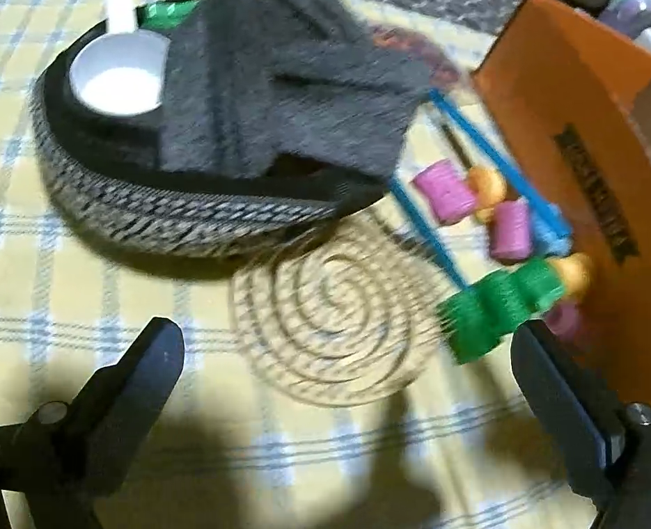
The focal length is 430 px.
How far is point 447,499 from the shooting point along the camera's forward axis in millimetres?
156

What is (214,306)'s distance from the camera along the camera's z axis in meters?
0.166

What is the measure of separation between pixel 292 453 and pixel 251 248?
0.256ft

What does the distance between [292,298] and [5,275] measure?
4.76 inches

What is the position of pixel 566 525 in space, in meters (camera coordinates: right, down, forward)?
(0.116, 0.137, 0.162)

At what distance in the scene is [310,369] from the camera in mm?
165

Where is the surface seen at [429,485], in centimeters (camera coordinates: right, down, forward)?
(4.1, 9.2, 15.7)

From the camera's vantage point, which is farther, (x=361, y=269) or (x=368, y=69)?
(x=361, y=269)

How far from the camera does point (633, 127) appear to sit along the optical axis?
183 mm

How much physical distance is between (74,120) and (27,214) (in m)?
0.058

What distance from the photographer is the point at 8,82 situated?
17.6cm

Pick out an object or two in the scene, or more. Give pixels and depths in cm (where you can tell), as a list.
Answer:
- white scoop (118, 79): 13.9 cm
- grey cloth (282, 90)
- woven basket (184, 208): 12.5 cm

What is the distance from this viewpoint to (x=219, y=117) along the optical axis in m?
0.139

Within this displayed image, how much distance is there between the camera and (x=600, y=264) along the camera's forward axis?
0.717 feet

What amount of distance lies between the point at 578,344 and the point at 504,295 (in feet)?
0.227

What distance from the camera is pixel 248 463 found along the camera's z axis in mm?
144

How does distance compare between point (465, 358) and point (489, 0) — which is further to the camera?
point (489, 0)

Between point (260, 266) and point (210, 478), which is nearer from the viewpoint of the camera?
point (210, 478)
